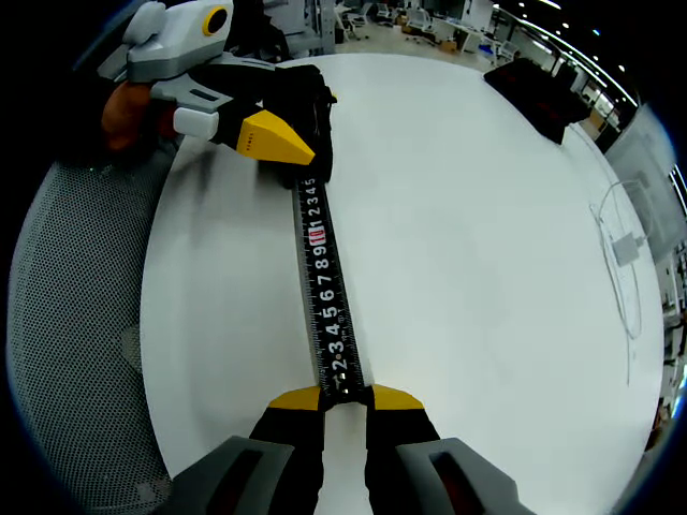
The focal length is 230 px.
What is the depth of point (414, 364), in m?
0.13
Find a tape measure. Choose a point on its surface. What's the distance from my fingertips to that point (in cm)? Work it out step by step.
Where the fingertips would meet: pixel (351, 377), depth ≈ 12.5 cm
Tape measure: pixel (330, 324), depth ≈ 11.7 cm
Forward = object depth − fingertip depth = 11.7 − 12.5 = -0.8 cm
Right of the fingertips ≈ -1.2 cm
Down from the fingertips ≈ -3.5 cm
Total distance = √(forward² + right² + down²) = √((-0.8)² + (-1.2)² + (-3.5)²) = 3.8 cm
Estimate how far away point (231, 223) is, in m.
0.16
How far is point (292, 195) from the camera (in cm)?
16.9
